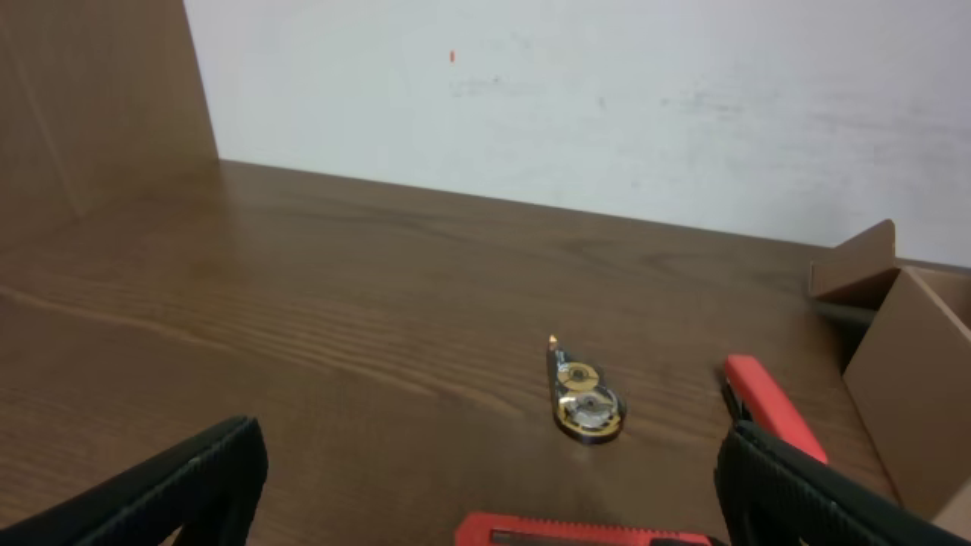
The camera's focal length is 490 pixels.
Check the distance from my fingertips to the box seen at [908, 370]. Reply in plain English.

It's 33.3 centimetres.

